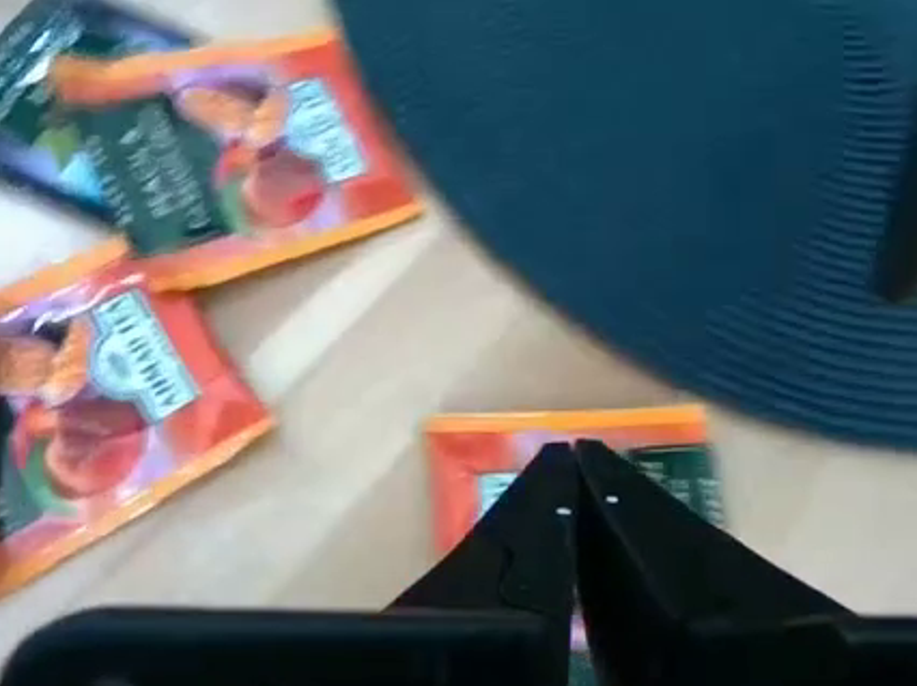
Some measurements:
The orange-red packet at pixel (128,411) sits 16 centimeters from the camera.
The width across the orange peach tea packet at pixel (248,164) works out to 7 centimeters.
